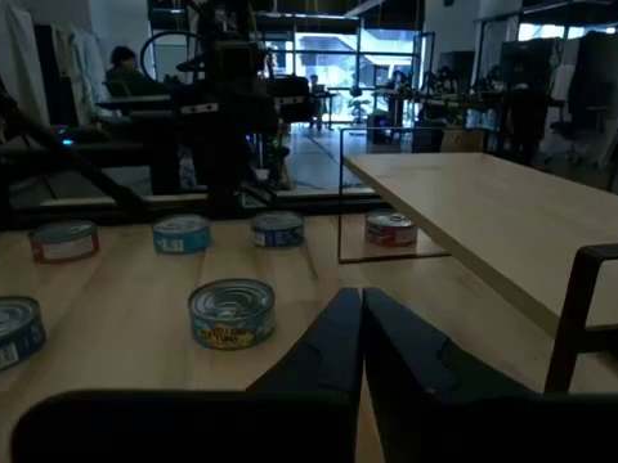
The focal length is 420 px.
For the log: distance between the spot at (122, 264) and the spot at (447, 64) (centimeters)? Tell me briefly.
Measured in 3D, the distance from the spot at (122, 264) to the spot at (447, 64) is 413.6 centimeters.
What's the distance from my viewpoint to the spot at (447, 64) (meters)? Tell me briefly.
The range from the camera to the spot at (447, 64) is 4.003 meters.
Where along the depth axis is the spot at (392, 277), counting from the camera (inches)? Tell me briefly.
In this image, the depth of the spot at (392, 277) is roughly 20.9 inches.
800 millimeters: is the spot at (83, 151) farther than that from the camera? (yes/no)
yes
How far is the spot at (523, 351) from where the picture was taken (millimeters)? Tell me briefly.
The spot at (523, 351) is at a depth of 376 millimeters.
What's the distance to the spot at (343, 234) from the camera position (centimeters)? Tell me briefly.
Along the camera's viewing axis, the spot at (343, 234) is 67.1 centimeters out.
